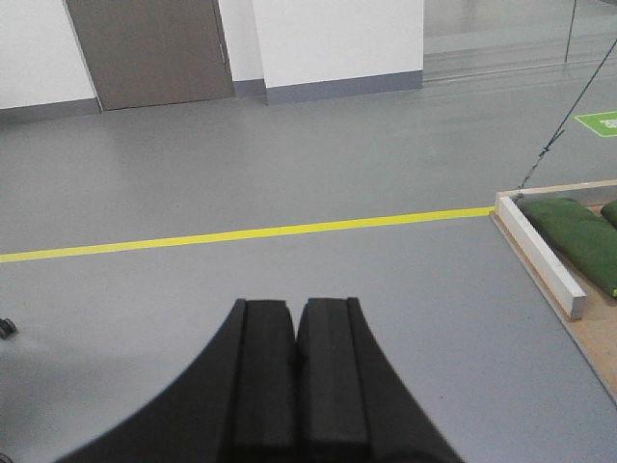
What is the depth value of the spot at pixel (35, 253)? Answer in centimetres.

approximately 185 cm

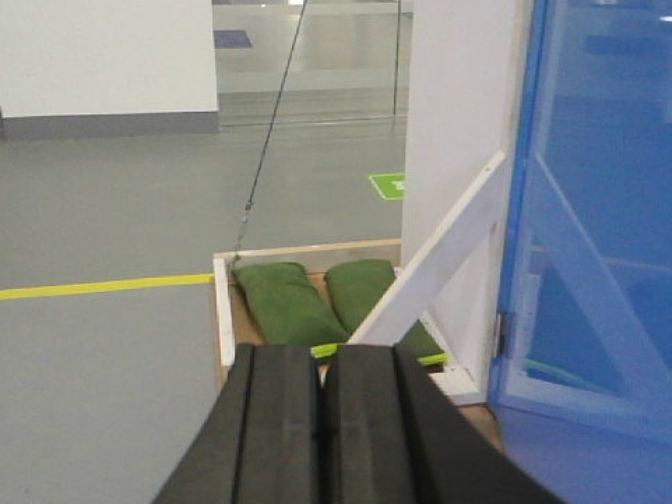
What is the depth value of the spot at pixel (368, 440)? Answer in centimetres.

approximately 9 cm

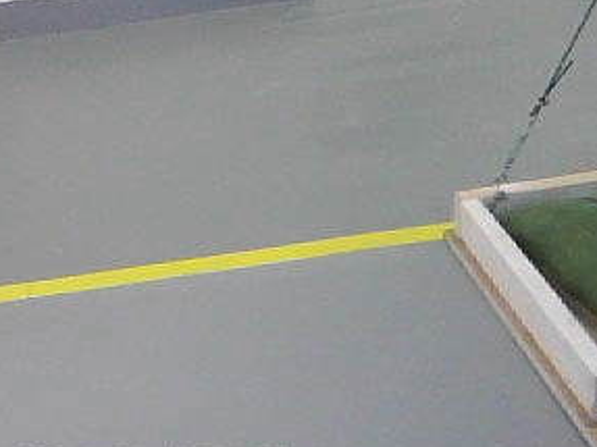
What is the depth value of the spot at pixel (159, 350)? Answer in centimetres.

approximately 162 cm

